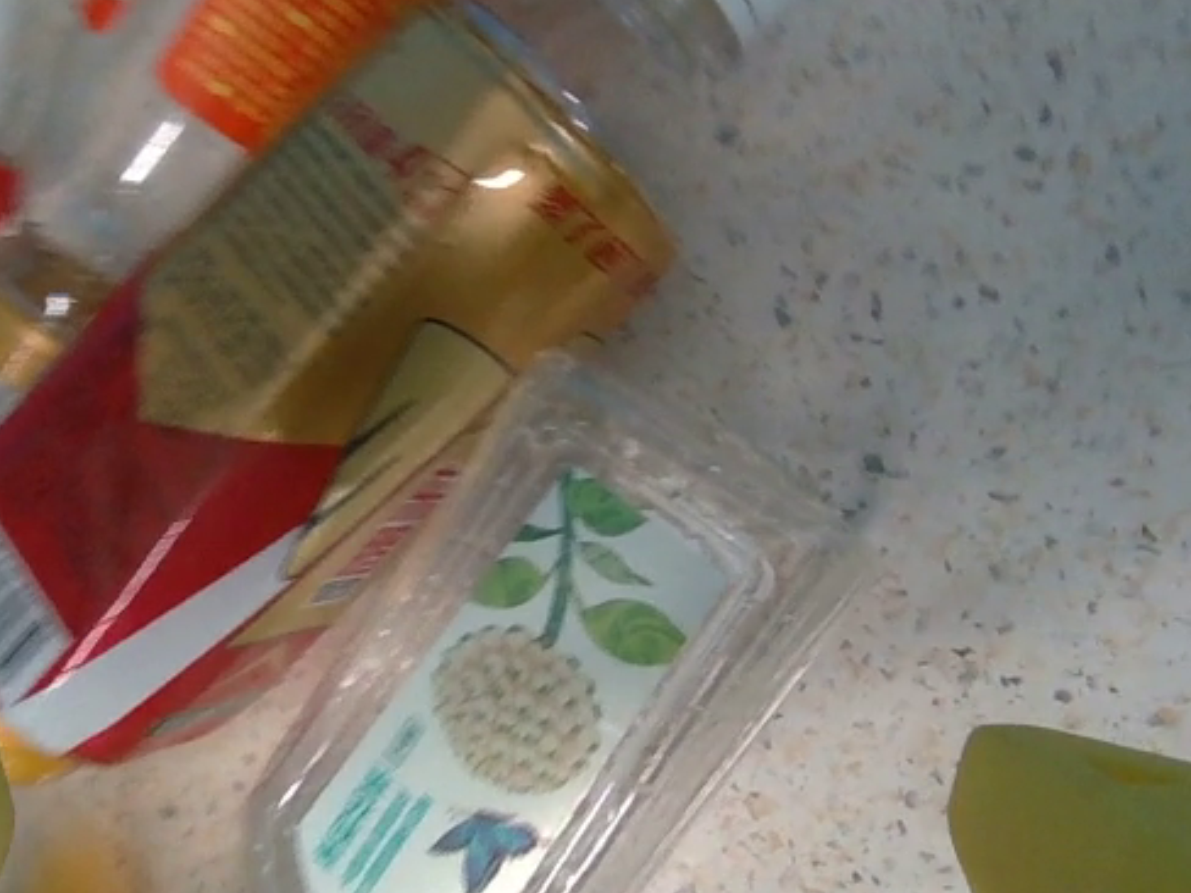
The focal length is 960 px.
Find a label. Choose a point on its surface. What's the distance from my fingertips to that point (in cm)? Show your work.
Where the fingertips would meet: pixel (476, 779), depth ≈ 9.3 cm
Label: pixel (428, 835), depth ≈ 13.3 cm
Forward = object depth - fingertip depth = 13.3 - 9.3 = 4.0 cm
Right of the fingertips ≈ -0.6 cm
Down from the fingertips ≈ 2.3 cm
Straight-line distance = sqrt(forward^2 + right^2 + down^2) = sqrt(4.0^2 + (-0.6)^2 + 2.3^2) = 4.7 cm
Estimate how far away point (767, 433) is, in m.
0.176
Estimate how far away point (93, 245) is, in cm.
19.4
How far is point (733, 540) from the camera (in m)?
0.123
